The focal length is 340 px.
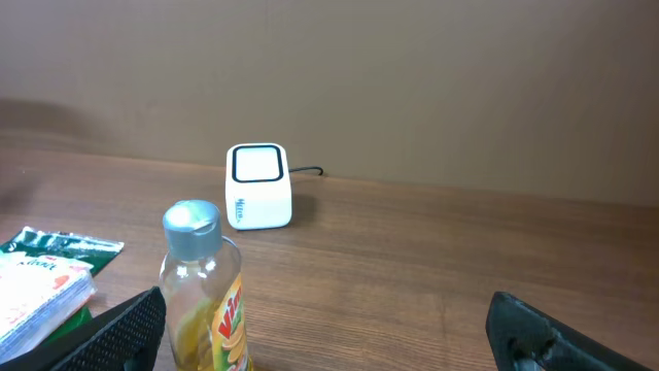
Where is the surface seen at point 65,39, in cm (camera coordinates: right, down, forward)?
(-48.6, -27.0, 61.6)

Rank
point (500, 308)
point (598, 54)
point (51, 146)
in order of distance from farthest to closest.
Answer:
point (51, 146) → point (598, 54) → point (500, 308)

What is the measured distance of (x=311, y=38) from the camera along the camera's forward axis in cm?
54.5

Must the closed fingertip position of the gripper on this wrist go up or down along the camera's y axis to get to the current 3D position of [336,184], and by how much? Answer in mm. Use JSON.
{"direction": "up", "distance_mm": 34}

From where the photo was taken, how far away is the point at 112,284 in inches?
14.31

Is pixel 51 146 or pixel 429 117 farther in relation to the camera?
pixel 51 146

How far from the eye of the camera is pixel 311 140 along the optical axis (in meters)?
0.624

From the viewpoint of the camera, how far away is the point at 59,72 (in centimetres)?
64.8

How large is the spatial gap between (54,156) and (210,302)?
0.726 m

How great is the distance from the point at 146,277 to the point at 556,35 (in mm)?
642

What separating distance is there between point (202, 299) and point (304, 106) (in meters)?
0.452

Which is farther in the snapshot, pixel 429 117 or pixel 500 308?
pixel 429 117

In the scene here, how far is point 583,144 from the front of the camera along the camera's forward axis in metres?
0.547

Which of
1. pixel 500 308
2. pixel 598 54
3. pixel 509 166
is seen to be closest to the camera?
pixel 500 308

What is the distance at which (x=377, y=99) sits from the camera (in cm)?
57.0

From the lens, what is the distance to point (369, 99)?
22.55 inches

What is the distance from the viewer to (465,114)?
1.828 feet

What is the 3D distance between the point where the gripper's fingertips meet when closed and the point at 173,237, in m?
0.125

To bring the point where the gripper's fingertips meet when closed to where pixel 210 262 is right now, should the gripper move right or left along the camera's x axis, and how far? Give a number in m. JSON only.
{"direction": "left", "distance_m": 0.068}

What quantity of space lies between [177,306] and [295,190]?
39.9cm

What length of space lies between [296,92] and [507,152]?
381 mm

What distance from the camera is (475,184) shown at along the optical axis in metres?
0.609

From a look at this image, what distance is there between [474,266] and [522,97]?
0.299 metres

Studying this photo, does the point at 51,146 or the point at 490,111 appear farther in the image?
the point at 51,146

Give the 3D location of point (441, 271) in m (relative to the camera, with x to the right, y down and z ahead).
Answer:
(0.139, 0.105, 0.403)

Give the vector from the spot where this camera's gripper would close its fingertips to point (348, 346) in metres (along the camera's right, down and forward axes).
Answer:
(0.021, 0.112, 0.207)

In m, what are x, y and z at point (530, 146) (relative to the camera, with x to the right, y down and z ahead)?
(0.347, -0.064, 0.563)
